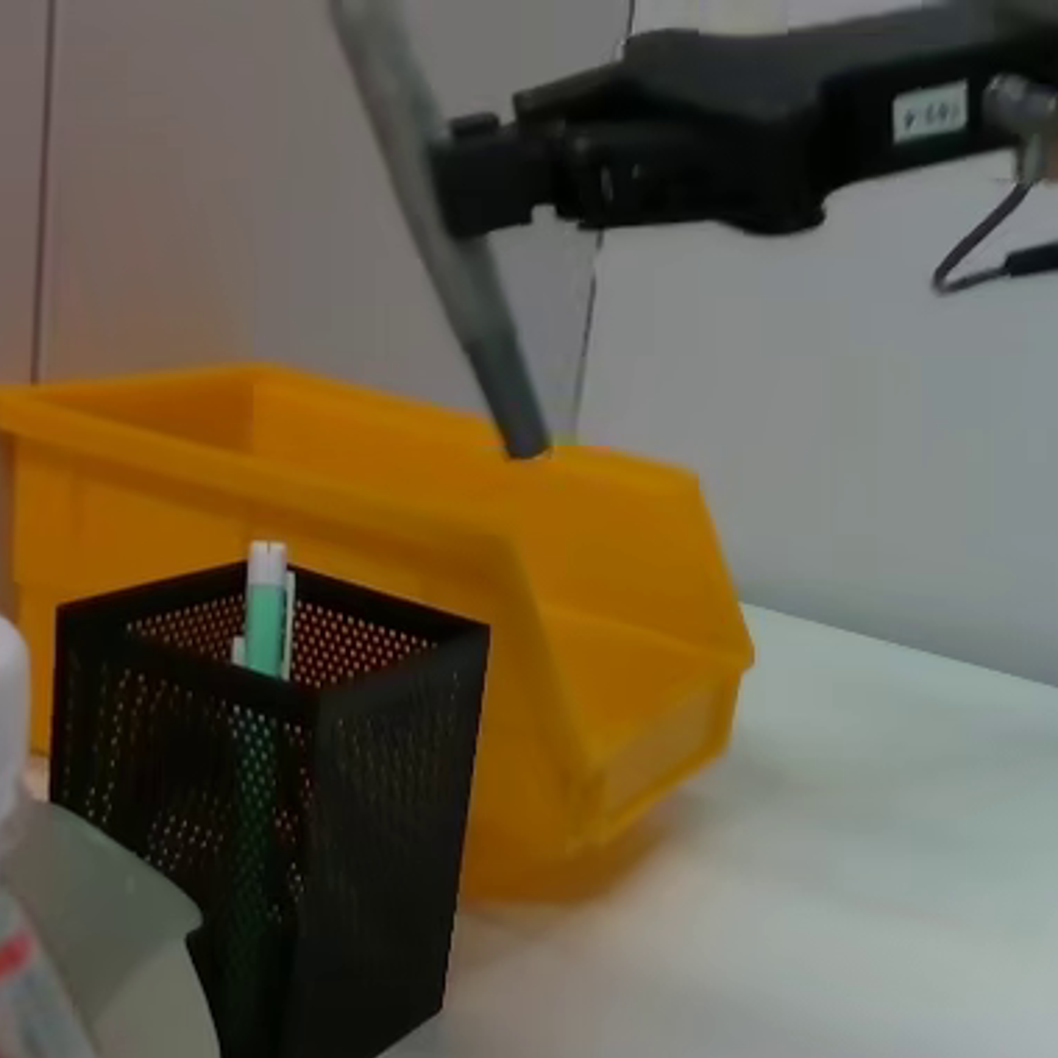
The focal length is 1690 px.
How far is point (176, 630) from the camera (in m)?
0.417
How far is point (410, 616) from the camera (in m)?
0.429
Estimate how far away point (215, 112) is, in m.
0.587
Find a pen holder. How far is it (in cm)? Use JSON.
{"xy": [302, 806], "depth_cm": 36.8}
